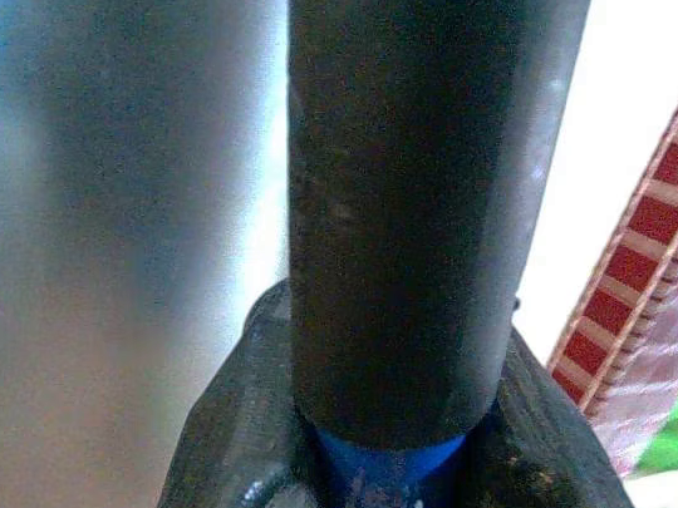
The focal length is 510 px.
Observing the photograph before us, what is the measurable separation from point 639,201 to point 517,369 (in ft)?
1.548

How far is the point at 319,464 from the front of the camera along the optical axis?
61mm

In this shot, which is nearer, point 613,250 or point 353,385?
point 353,385

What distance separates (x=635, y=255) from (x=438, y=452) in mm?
477

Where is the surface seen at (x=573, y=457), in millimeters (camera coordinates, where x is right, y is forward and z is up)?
(27, 59, -23)

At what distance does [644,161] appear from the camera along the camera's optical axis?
1.527 ft

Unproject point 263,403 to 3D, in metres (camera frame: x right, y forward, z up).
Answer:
(-0.009, 0.061, -0.018)

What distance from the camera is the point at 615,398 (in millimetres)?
479

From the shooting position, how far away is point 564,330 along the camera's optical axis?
0.531m

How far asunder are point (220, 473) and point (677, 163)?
497mm

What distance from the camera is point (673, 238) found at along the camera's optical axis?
43.3 cm

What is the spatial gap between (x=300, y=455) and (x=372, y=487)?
0.41 inches

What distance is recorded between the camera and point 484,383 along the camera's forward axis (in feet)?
0.190

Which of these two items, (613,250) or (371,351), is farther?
(613,250)

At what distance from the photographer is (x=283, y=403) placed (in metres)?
0.061

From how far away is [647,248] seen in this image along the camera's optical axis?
45.4 centimetres

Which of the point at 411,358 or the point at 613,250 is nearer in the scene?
the point at 411,358

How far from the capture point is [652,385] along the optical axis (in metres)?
0.490

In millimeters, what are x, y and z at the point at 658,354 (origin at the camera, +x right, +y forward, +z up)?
(288, 464, -91)
